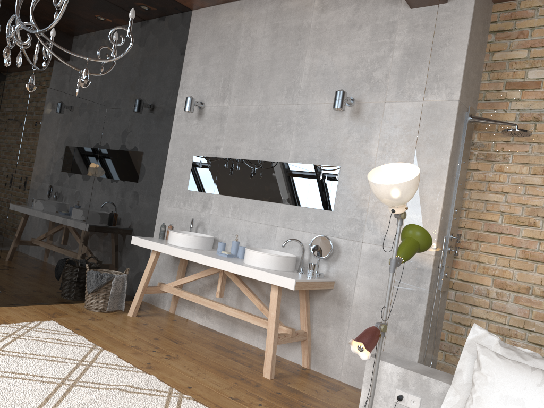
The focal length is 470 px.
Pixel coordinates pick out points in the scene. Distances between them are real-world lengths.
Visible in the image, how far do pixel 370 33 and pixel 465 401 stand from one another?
2915 millimetres

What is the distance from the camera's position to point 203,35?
523 cm

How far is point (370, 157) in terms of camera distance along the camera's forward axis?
3774 mm

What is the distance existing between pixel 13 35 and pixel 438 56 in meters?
2.52

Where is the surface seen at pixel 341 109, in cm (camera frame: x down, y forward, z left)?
(-77, 383, -56)

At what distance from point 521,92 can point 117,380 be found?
2920mm

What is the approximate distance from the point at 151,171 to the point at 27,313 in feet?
6.23

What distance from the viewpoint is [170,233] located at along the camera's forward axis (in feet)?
14.7

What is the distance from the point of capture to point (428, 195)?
2795 millimetres

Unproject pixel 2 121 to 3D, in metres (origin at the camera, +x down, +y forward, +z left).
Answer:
(-0.70, 4.00, 2.29)

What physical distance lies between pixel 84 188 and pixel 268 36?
2349 millimetres

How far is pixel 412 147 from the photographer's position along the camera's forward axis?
3.56m

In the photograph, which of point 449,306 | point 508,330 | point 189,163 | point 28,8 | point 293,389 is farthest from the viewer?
point 189,163

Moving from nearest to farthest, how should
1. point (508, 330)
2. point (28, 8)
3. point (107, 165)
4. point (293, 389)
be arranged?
point (508, 330)
point (293, 389)
point (28, 8)
point (107, 165)

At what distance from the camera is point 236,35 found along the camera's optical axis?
4.91m

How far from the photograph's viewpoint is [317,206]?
402 cm

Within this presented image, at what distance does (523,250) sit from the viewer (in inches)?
96.5

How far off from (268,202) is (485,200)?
2142 mm

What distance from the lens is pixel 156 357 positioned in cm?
354

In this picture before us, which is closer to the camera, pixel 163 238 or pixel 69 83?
pixel 69 83

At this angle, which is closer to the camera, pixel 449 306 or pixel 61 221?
pixel 449 306

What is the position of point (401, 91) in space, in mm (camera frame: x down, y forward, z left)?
(-881, 3676, -1009)
